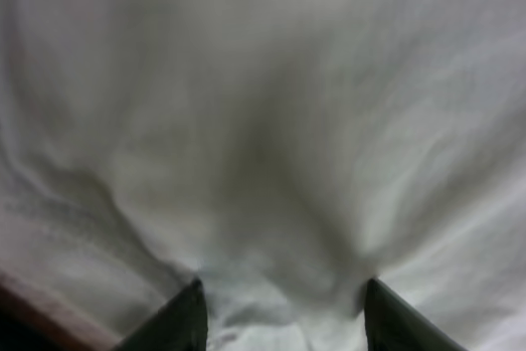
If I want the fingers aimed exactly at the creased t-shirt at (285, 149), how do I shift them without going forward?
Answer: Just 0.0 centimeters to the right and 4.4 centimeters up.
